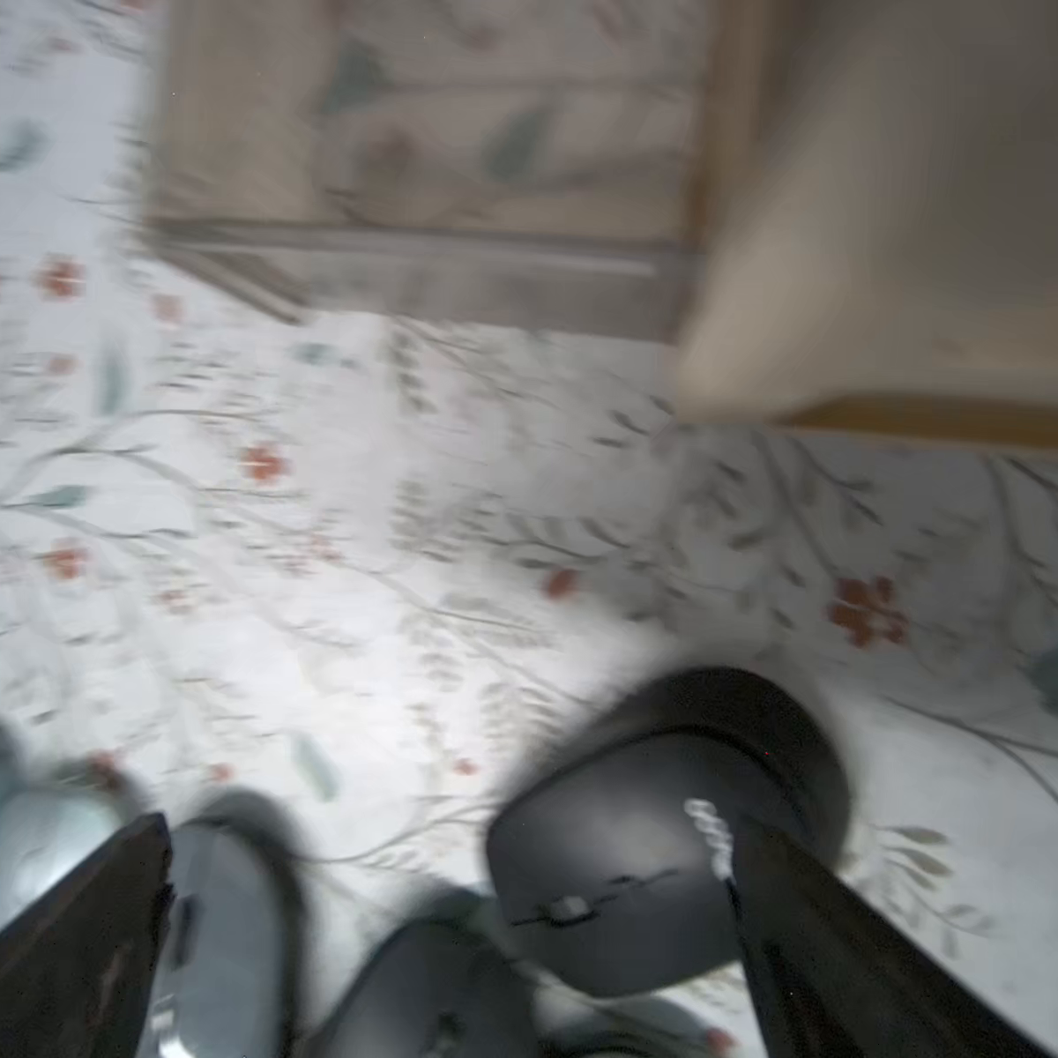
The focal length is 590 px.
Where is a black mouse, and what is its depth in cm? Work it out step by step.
Location: (613, 839)
Edges: (542, 964), (795, 702)
Apparent size = sqrt((795 - 542)**2 + (964 - 702)**2) = 364 px
Real size ~ 9.4 cm
Depth = focal length * real size / apparent size = 590 * 9.4 / 364 = 15.2 cm
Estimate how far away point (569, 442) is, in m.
0.174
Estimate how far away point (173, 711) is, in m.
0.209
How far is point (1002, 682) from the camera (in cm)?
14.8
